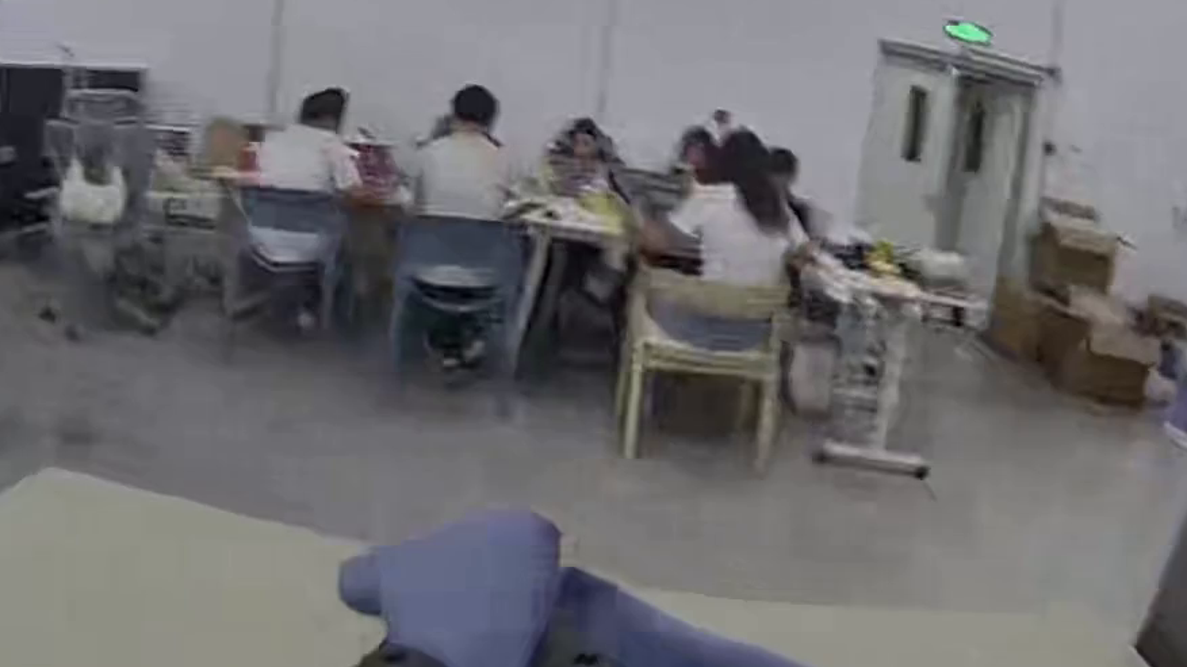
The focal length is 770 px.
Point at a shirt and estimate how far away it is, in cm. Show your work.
Location: (745, 253)
Endpoints: (672, 213), (784, 260)
Apparent size = √((784 - 672)² + (260 - 213)²) = 121 px
Actual size ≈ 44.2 cm
Depth = focal length × actual size / apparent size = 770 × 44.2 / 121 = 281.3 cm
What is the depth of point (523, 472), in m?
2.56
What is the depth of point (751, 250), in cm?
259.0
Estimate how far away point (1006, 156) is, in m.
5.34
